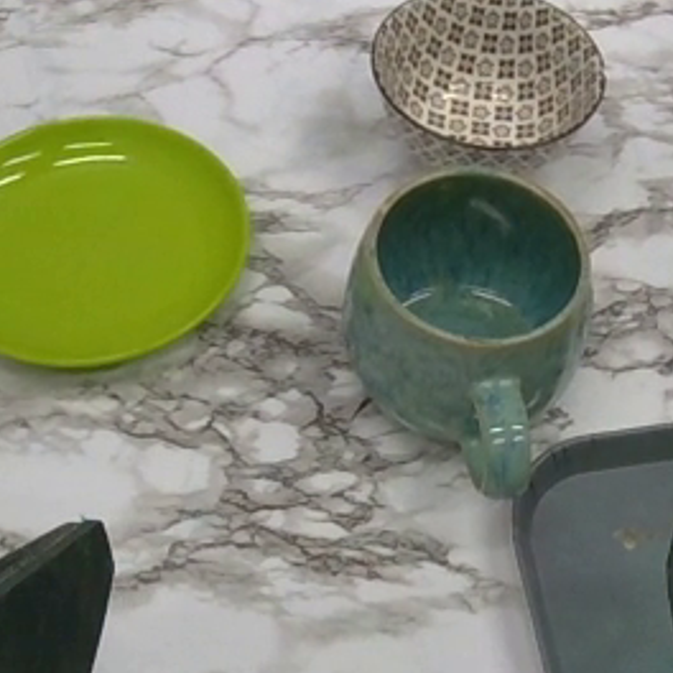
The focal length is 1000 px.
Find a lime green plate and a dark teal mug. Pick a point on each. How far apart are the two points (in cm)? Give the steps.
Lime green plate: pixel (85, 243), depth ≈ 48.6 cm
Dark teal mug: pixel (470, 294), depth ≈ 47.6 cm
Gap across the image ≈ 18.9 cm
Depth gap = 48.6 − 47.6 = 1.0 cm
Distance = √(gap across the image² + depth gap²) = √(18.9² + 1.0²) = 18.9 cm
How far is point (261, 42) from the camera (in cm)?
57.4
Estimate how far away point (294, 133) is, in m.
0.54
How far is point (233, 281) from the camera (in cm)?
46.8
